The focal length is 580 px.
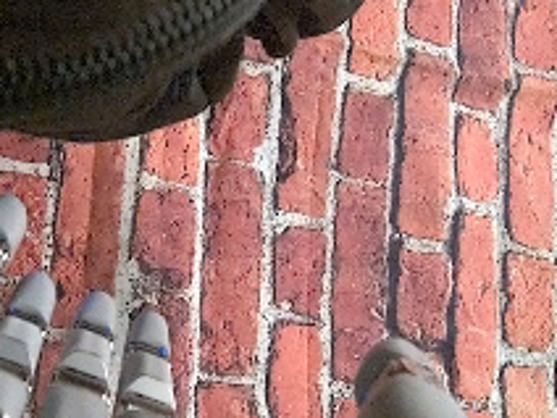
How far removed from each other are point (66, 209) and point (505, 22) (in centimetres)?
52.5

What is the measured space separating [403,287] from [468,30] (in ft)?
0.913

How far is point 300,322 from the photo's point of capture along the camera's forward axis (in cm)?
56.3

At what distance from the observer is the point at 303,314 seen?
0.566 metres

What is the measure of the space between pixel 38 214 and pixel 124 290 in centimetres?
9.7

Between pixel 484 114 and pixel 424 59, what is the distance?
87 mm

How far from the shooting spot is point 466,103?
0.704 meters

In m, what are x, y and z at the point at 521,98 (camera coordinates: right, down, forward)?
(0.252, -0.104, 0.735)

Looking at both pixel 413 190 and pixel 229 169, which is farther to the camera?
pixel 413 190

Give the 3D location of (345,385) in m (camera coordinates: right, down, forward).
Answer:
(0.060, 0.156, 0.566)

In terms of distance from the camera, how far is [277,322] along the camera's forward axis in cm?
55.0

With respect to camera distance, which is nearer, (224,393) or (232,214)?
(224,393)

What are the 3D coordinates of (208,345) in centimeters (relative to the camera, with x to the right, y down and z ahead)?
(-6.2, 11.2, 50.7)

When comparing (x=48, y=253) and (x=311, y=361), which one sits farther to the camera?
(x=311, y=361)

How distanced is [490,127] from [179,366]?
1.392ft

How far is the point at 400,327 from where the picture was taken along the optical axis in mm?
611

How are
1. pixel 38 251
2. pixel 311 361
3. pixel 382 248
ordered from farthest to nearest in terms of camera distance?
pixel 382 248, pixel 311 361, pixel 38 251

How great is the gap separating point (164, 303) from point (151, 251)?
45mm

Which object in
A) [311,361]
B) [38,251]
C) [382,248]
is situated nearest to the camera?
[38,251]

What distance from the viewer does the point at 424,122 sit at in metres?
0.676

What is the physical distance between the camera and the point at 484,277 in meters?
0.667

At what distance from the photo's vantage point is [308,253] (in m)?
0.586

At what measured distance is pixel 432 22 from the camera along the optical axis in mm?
707
